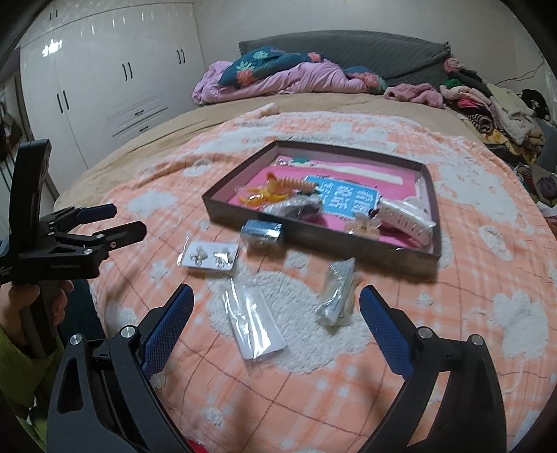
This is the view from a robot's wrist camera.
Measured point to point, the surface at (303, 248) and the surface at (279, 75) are one hundred fifty centimetres apart.
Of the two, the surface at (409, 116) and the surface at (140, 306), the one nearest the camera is the surface at (140, 306).
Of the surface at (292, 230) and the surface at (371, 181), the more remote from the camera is the surface at (371, 181).
